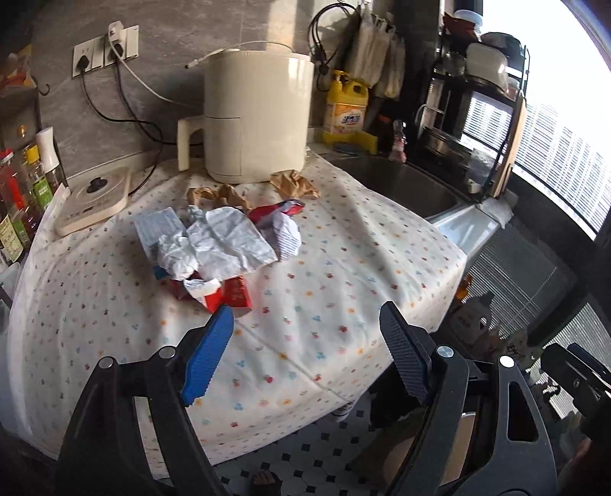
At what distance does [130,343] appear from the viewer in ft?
0.562

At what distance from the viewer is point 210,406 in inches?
5.82

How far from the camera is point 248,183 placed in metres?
0.422

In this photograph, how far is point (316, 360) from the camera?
19.5 centimetres

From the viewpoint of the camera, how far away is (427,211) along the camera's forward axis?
616 mm

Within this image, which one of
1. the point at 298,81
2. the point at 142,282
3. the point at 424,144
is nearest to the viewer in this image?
the point at 142,282

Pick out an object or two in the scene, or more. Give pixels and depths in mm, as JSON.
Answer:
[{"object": "yellow detergent jug", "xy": [345, 110], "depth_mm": 619}, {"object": "red-and-blue wrapper", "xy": [278, 210], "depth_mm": 265}, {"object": "cream appliance", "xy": [255, 114], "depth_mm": 341}, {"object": "spotted tablecloth", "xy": [344, 267], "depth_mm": 290}]

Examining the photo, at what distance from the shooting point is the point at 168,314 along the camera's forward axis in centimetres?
20.3

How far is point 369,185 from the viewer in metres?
0.728

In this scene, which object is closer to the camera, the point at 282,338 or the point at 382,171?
the point at 282,338

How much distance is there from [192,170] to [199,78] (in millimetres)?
247

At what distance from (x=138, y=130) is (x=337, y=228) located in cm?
52.4

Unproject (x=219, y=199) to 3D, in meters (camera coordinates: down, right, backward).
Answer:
(-0.076, -0.146, -0.378)

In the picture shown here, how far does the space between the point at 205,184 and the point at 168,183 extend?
90mm

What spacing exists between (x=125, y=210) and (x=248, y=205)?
23.6 cm

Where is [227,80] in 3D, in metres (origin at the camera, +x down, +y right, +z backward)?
(-0.261, -0.123, -0.293)

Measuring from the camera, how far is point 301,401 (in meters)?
0.186

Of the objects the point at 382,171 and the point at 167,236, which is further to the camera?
the point at 382,171
